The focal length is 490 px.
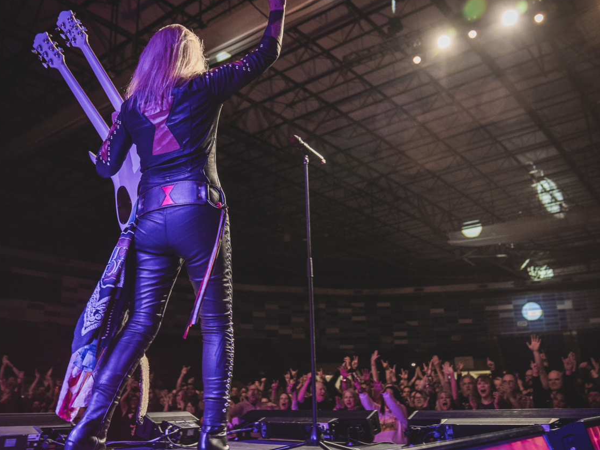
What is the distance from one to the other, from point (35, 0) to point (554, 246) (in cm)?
1854

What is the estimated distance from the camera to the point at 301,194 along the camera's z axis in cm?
1438

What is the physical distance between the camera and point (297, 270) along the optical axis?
63.3 feet

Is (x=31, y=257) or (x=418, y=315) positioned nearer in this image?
(x=31, y=257)

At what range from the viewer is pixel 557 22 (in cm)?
856

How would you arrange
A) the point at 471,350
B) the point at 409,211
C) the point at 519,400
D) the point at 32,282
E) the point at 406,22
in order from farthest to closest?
the point at 471,350
the point at 409,211
the point at 32,282
the point at 406,22
the point at 519,400

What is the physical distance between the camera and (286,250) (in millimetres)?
17905

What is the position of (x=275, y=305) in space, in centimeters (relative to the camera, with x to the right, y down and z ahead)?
(-95, 307, 1833)

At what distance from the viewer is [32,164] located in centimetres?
1130

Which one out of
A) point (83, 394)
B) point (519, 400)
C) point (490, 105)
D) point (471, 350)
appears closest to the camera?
point (83, 394)

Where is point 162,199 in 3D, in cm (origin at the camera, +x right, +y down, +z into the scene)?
(-51, -10, 176)

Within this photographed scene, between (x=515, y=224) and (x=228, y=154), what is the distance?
25.7 ft

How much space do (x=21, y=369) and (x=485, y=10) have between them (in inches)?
509

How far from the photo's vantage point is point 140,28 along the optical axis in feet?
26.5

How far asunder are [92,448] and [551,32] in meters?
9.56

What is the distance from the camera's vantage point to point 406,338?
1954cm

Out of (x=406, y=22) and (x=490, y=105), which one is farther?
(x=490, y=105)

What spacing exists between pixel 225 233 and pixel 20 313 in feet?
43.7

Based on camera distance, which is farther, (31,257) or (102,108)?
(31,257)

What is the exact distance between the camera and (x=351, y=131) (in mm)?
11602

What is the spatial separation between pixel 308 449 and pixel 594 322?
1891 cm

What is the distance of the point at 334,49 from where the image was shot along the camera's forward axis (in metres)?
9.14

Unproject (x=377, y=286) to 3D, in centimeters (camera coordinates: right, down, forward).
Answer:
(319, 260, 2054)
